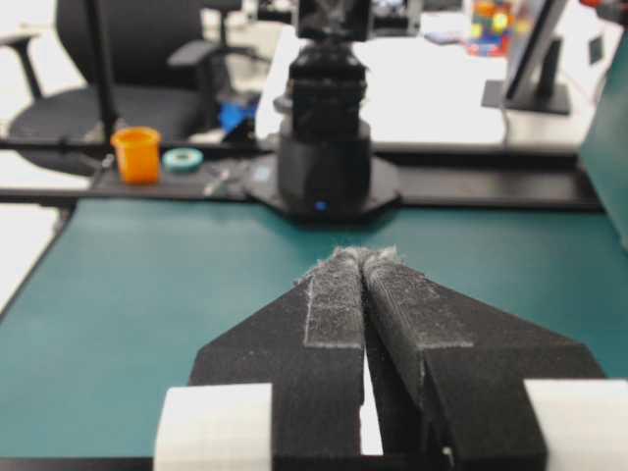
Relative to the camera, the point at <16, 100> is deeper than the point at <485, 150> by 1747 millimetres.
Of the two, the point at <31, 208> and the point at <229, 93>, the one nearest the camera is the point at <31, 208>.
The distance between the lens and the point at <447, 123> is 1296 millimetres.
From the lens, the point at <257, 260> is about 721 millimetres away.
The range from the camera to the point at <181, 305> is 643 millimetres.
